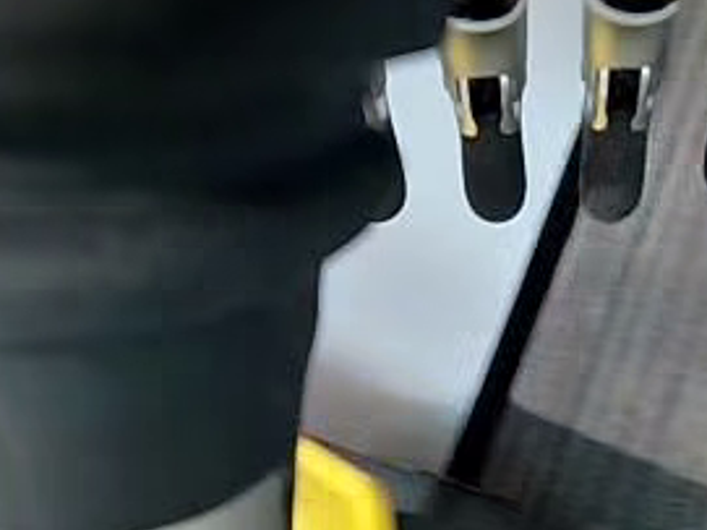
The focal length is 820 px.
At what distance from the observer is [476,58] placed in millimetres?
141

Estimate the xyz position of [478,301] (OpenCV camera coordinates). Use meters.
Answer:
(0.135, 0.039, 0.876)

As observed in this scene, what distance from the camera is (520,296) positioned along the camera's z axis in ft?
2.71

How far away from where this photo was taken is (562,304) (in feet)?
2.57

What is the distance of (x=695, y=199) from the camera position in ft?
2.40

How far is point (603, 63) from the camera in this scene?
0.479 ft

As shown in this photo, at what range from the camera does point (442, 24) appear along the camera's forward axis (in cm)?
7.4

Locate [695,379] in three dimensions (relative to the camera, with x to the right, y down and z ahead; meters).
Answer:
(0.289, 0.095, 0.662)

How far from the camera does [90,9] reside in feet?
0.17

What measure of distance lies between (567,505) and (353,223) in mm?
687

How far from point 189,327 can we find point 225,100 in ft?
0.05

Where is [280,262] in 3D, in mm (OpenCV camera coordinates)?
(-5, 0, 62)

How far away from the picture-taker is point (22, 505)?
64 millimetres

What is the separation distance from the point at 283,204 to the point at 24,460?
2.6 centimetres

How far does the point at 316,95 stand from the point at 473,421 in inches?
30.18

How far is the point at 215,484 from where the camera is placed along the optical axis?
0.07 meters
